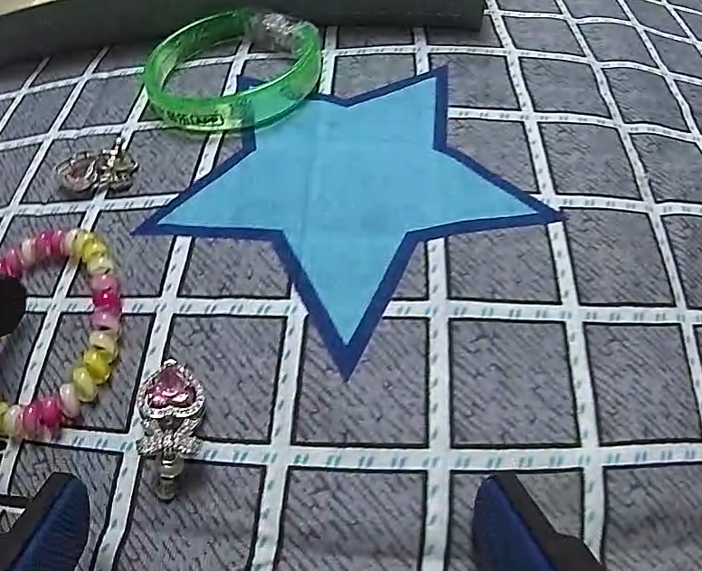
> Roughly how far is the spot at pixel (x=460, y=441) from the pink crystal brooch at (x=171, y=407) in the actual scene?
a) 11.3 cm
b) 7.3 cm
b
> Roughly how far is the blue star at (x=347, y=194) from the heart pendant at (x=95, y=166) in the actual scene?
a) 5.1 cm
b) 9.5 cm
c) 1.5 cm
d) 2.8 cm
b
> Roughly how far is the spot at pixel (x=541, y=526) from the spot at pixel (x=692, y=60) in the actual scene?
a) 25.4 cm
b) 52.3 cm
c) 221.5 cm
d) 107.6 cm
a
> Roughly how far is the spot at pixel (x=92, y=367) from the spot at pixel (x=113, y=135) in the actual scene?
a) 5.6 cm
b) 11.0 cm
b
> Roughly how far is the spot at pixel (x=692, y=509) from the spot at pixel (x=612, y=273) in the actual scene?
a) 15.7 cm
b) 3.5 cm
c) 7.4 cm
c
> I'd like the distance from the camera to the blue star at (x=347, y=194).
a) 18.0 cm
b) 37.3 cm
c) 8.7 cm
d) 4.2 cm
a
